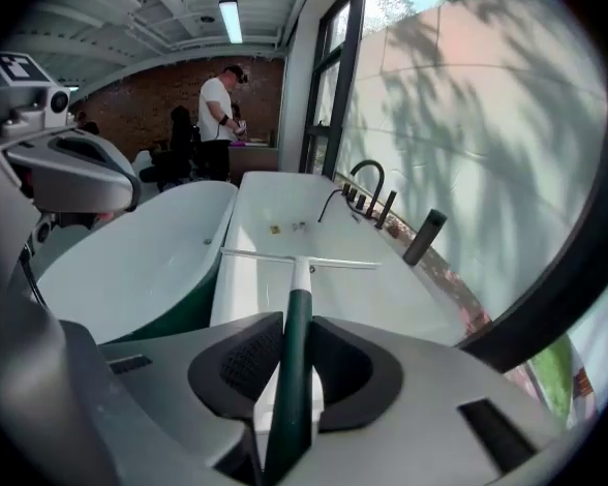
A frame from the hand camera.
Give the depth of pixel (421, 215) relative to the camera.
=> Depth: 668 millimetres.
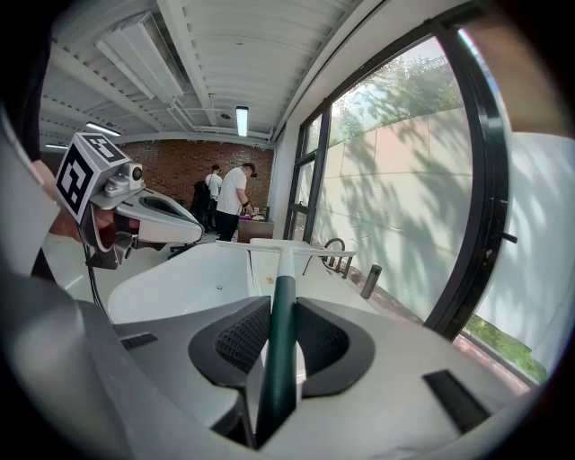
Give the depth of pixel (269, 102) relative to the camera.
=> Depth: 2315 millimetres.
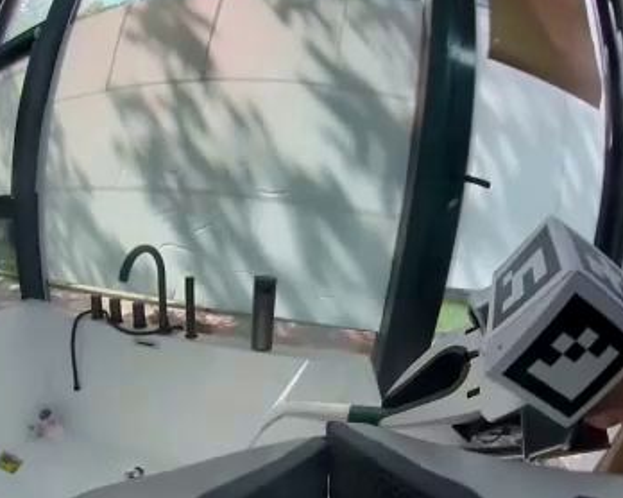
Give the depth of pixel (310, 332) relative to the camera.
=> Depth: 946 millimetres.
